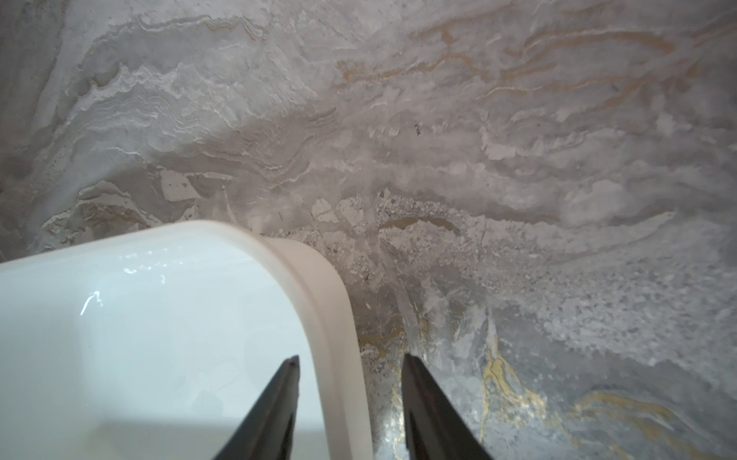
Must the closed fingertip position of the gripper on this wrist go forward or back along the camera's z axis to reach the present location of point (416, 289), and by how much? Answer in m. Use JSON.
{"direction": "forward", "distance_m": 0.038}

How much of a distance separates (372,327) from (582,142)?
127 millimetres

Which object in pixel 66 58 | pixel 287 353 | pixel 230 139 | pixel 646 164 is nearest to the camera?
pixel 646 164

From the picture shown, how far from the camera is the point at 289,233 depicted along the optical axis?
15.4cm

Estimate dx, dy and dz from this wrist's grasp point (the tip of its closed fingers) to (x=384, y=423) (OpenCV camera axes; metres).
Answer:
(0.016, 0.049, 0.044)

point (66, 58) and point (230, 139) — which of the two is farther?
point (66, 58)

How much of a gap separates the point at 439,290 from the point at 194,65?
20.3cm

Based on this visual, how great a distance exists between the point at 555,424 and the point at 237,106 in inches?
9.04

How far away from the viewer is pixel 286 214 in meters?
0.15

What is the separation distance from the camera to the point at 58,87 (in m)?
0.21

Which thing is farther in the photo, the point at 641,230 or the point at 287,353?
the point at 287,353

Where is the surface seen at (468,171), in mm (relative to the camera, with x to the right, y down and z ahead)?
(56, -25, 125)

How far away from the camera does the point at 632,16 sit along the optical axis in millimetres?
106

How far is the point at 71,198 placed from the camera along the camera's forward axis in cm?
21.0

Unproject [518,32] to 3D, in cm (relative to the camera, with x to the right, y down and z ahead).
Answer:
(7.6, -8.3, 11.8)

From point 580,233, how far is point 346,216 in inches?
4.26

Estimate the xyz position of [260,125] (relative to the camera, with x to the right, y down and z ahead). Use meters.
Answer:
(-0.057, -0.058, 0.158)

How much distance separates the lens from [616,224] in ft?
0.36

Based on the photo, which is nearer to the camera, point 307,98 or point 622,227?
point 622,227

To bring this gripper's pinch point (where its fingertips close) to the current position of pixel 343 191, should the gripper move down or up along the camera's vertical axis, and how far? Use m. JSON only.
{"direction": "up", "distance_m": 0.069}

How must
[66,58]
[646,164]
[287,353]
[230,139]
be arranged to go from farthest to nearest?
[66,58]
[230,139]
[287,353]
[646,164]

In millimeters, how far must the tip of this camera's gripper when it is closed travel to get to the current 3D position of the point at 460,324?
61

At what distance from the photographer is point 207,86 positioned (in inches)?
6.67

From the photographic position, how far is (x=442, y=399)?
0.07 metres

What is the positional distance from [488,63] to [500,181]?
5.2cm

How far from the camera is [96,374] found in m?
0.18

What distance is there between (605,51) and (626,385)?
0.13 m
